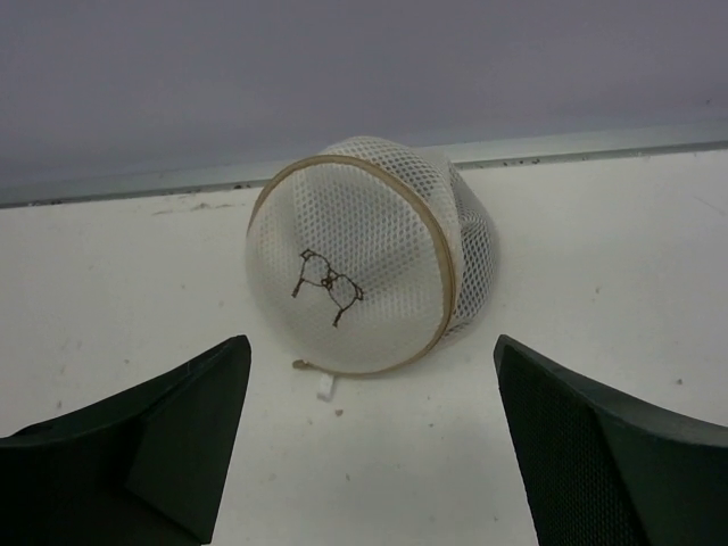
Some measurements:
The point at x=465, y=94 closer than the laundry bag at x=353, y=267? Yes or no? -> no
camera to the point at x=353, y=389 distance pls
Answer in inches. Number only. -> 13.8
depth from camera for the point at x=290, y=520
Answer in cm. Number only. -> 32.9
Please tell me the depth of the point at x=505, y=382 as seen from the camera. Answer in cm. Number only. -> 13.8
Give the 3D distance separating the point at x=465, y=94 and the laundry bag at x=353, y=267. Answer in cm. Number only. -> 17.0
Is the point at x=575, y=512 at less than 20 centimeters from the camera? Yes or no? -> yes
